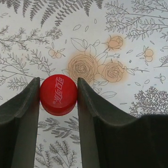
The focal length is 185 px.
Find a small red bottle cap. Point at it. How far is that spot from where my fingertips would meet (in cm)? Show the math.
Where the fingertips would meet: pixel (59, 82), depth ≈ 14.9 cm
Small red bottle cap: pixel (58, 95), depth ≈ 13.8 cm
Ahead = object depth − fingertip depth = 13.8 − 14.9 = -1.1 cm
Right of the fingertips ≈ 0.0 cm
Down from the fingertips ≈ 0.8 cm
Total distance = √(ahead² + right² + down²) = √((-1.1)² + 0.0² + 0.8²) = 1.4 cm
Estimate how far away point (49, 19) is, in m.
0.26
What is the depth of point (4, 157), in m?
0.06
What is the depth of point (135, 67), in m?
0.24
